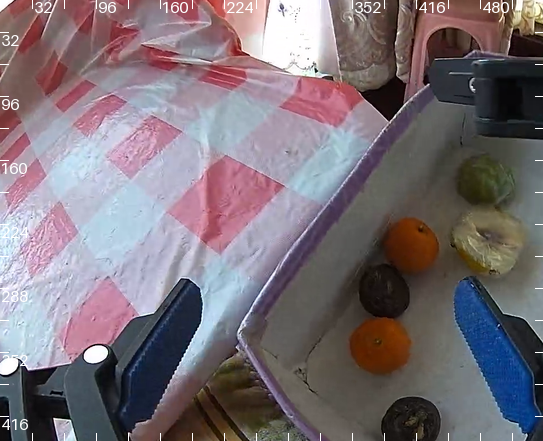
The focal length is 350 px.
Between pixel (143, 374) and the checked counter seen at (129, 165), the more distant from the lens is the checked counter seen at (129, 165).
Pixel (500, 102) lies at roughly 6.8 cm from the camera.
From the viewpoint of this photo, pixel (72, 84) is 41.7 cm away.
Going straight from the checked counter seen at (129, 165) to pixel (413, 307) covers 24.7 cm.
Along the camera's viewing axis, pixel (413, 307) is 24.8 cm out.
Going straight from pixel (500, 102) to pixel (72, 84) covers 51.9 cm.
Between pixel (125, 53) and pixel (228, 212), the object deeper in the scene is pixel (125, 53).
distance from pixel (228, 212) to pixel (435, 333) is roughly 17.3 cm
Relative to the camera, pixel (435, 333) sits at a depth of 23.1 cm.
